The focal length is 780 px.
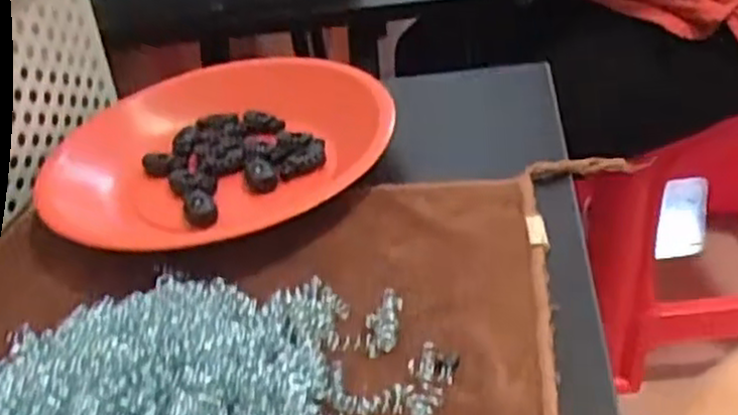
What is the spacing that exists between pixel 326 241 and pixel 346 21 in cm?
32.9

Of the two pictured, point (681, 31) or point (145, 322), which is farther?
point (681, 31)

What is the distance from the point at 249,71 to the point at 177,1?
212 millimetres

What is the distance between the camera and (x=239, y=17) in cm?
67.2

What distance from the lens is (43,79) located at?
0.451 meters

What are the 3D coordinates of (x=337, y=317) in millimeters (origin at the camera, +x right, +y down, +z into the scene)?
(-14, 48, 335)

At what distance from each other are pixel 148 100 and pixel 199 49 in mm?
218

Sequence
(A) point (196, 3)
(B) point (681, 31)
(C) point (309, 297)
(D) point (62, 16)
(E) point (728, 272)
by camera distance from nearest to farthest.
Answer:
(C) point (309, 297) < (D) point (62, 16) < (A) point (196, 3) < (B) point (681, 31) < (E) point (728, 272)

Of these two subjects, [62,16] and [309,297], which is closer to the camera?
[309,297]

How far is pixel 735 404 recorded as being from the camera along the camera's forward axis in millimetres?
190

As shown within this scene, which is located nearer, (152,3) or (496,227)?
(496,227)

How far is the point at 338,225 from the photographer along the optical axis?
15.34 inches

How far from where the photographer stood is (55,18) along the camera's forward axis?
456 mm

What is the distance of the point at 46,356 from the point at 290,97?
244 mm

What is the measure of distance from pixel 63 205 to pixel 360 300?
16.2cm

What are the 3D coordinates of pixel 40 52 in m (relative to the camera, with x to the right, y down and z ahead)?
(-0.190, -0.089, 0.448)

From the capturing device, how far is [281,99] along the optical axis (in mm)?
487

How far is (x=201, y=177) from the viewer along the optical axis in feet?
1.414

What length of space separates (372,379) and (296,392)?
0.034 metres

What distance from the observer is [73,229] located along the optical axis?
1.242 feet

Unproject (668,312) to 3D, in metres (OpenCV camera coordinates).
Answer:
(0.425, 0.149, 1.099)

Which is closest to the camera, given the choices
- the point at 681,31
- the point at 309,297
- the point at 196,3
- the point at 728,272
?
the point at 309,297

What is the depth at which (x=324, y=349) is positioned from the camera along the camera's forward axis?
1.046 feet
